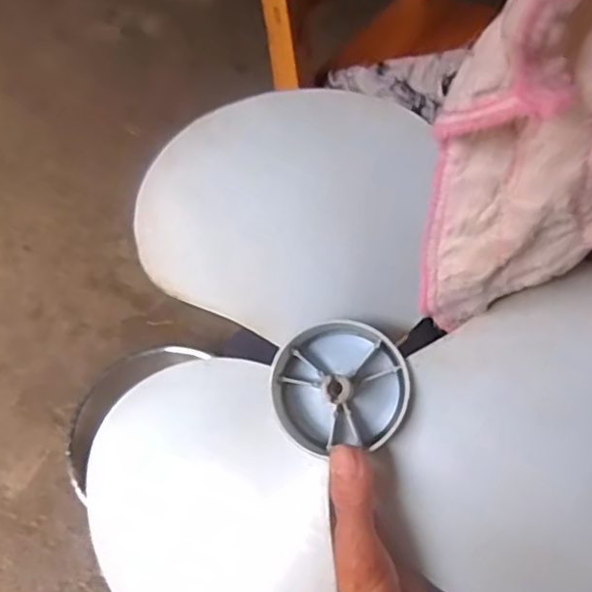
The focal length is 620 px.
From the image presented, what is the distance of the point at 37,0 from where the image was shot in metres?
1.627

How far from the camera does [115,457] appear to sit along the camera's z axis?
0.398m

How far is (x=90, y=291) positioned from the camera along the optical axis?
1.154 m

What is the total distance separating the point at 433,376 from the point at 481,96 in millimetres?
166

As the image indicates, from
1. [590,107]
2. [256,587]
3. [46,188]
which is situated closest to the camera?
[590,107]

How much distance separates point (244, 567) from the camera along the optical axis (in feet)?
1.132

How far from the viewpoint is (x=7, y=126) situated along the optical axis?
1.422 meters

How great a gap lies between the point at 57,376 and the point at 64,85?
74.5 cm

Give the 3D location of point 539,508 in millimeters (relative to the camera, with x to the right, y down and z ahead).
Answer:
(140, 122, 347)

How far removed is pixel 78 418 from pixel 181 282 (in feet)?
2.059

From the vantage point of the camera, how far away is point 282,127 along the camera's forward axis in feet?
1.326

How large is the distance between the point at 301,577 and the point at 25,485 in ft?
2.612

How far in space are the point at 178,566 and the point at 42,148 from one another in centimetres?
123.4

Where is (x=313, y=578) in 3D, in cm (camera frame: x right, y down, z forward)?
(1.0, 15.9, 33.3)

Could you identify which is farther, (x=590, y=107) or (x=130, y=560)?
(x=130, y=560)

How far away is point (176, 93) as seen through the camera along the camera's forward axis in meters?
1.389

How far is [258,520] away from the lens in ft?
1.165

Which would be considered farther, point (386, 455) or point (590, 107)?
point (386, 455)

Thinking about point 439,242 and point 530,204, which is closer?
point 530,204

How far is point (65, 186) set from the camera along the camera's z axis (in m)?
1.321

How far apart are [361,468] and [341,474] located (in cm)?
1.2

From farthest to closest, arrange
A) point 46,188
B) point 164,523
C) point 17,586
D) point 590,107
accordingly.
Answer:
1. point 46,188
2. point 17,586
3. point 164,523
4. point 590,107

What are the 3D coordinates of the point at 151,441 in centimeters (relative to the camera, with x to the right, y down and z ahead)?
(-9.4, 9.5, 39.5)
